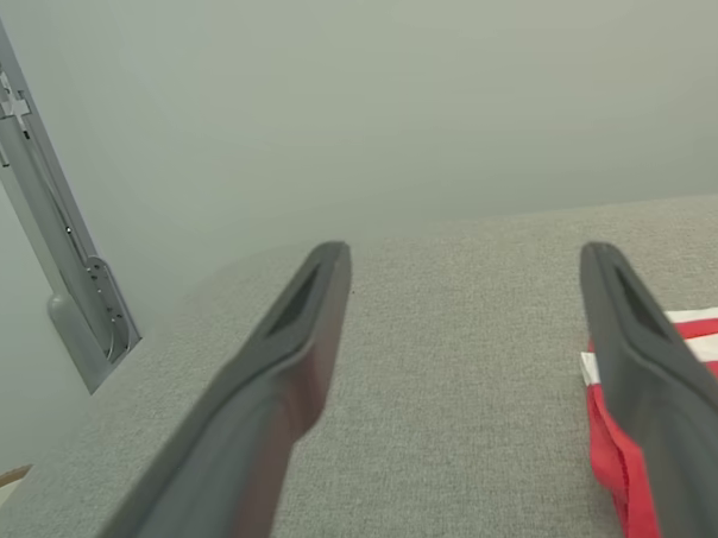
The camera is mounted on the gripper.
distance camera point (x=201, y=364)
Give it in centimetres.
Its depth is about 41.8 cm.
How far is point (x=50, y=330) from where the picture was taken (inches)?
That's 33.3 in.
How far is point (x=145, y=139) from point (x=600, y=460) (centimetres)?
My estimate is 78.9 cm.
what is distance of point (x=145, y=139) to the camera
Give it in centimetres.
It's roughly 85.9 cm from the lens.
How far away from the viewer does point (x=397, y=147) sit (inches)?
About 31.3 in.
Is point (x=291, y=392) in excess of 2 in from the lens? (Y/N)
Y
